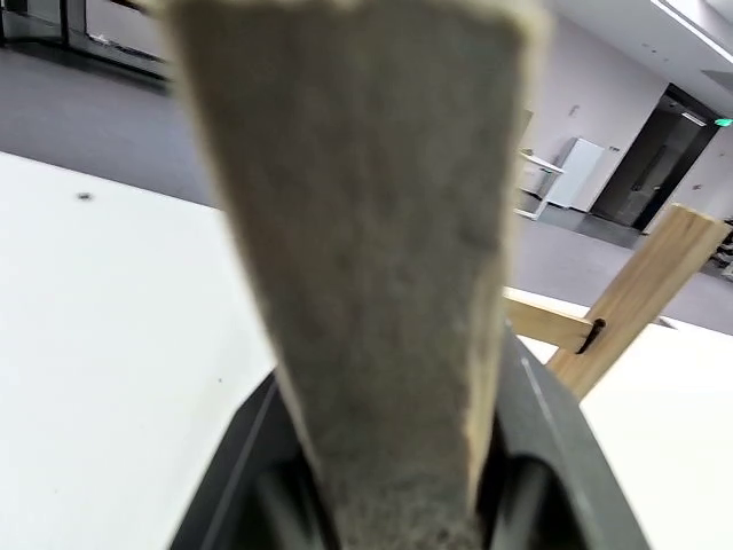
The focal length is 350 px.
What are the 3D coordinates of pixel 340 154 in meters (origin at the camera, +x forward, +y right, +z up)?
(0.039, -0.004, 0.016)

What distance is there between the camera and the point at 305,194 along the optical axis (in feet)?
0.135

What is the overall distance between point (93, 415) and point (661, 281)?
0.343 metres

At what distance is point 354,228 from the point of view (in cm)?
4.3

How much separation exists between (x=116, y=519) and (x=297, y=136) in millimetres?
232

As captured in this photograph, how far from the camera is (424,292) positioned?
0.048 metres

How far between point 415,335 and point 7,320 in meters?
0.327

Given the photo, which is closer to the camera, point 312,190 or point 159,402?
point 312,190

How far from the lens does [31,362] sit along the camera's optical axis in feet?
0.734

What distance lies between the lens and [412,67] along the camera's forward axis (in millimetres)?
36

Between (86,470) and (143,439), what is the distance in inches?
1.18

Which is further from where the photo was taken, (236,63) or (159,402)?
(159,402)

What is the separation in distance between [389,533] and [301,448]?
2.5 cm

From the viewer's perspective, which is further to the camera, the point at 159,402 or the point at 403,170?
the point at 159,402

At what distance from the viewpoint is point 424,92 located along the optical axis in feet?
0.123

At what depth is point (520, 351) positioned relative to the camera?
71 mm

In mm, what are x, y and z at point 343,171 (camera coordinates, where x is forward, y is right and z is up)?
(40, -4, 14)

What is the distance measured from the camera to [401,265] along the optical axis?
4.6cm

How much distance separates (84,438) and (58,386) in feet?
0.144

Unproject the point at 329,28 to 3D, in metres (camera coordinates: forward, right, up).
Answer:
(0.035, -0.005, 0.027)

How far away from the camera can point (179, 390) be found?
248mm
